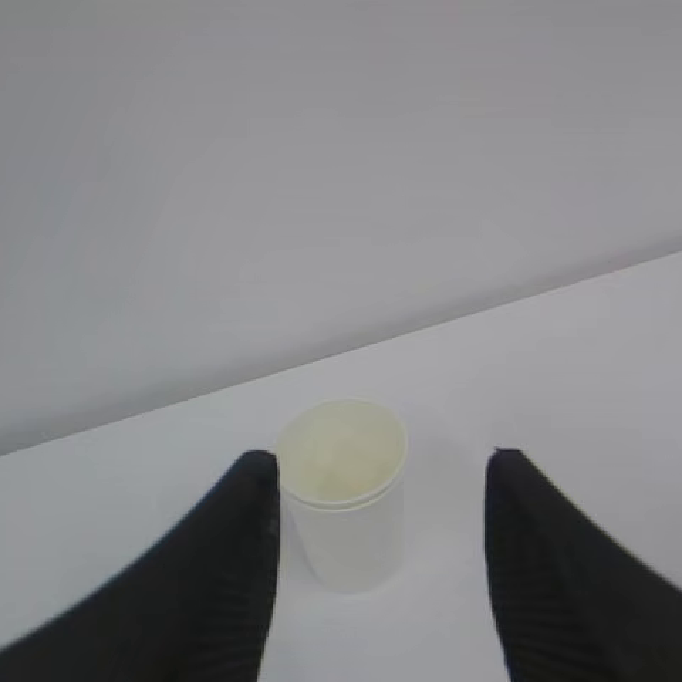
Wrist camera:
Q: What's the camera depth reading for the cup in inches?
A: ~15.0 in
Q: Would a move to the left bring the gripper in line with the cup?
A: Yes
